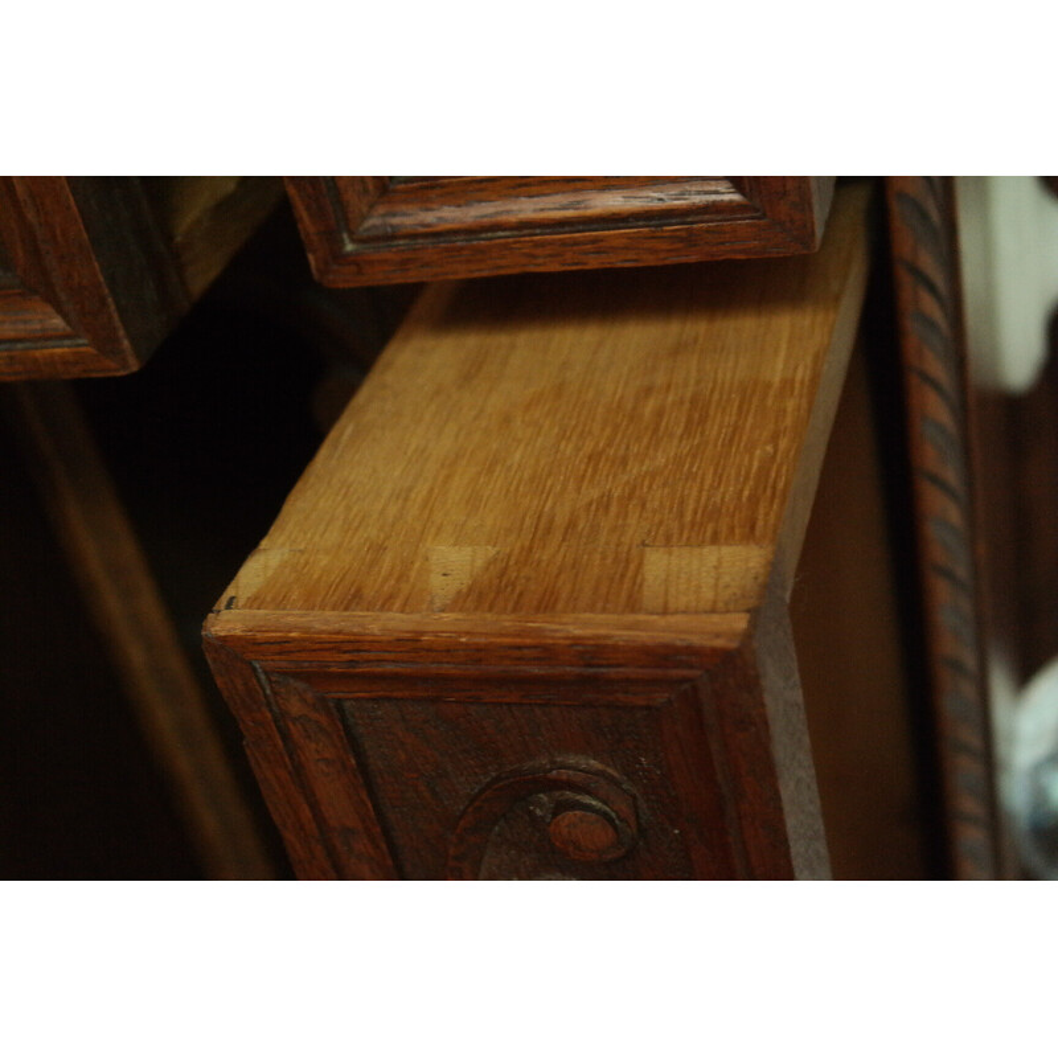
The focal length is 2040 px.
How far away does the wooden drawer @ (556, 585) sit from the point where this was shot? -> roughly 0.479 metres
